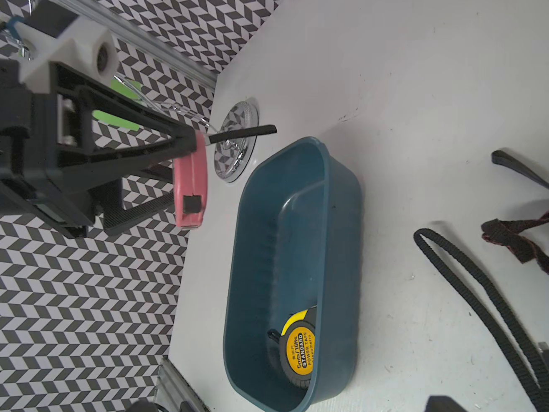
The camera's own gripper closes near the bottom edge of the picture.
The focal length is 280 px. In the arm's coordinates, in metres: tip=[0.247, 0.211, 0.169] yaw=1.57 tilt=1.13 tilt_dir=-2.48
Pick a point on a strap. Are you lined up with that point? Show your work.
Strap: pixel (536, 379)
Where the gripper would land if lowered vertically: (459, 381)
Error right in the picture: about 0.042 m
Error up in the picture: about 0.004 m
Picture right, in the arm's axes = (cos(yaw), sin(yaw)) = (cos(1.57), sin(1.57)) = (0.001, 1.000)
Picture up, in the arm's axes = (-sin(yaw), cos(yaw)) = (-1.000, 0.001)
Move = error right * picture right + error up * picture up = 0.042 * (0.001, 1.000) + 0.004 * (-1.000, 0.001) = (-0.004, 0.042) m
Goal = tip + move = (0.247, 0.211) + (-0.004, 0.042) = (0.243, 0.253) m
Distance to move = sqrt((-0.004)^2 + 0.042^2) = 0.042 m
Lined up (within 0.02 m)? 0.042 >= 0.02, so no
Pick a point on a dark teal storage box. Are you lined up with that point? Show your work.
Dark teal storage box: pixel (299, 213)
Where the gripper would land if lowered vertically: (459, 381)
Error right in the picture: about -0.141 m
Error up in the picture: about 0.166 m
Picture right, in the arm's axes = (cos(yaw), sin(yaw)) = (cos(1.57), sin(1.57)) = (0.001, 1.000)
Picture up, in the arm's axes = (-sin(yaw), cos(yaw)) = (-1.000, 0.001)
Move = error right * picture right + error up * picture up = -0.141 * (0.001, 1.000) + 0.166 * (-1.000, 0.001) = (-0.166, -0.141) m
Goal = tip + move = (0.247, 0.211) + (-0.166, -0.141) = (0.081, 0.070) m
Distance to move = sqrt((-0.166)^2 + (-0.141)^2) = 0.218 m
Lined up (within 0.02 m)? 0.218 >= 0.02, so no
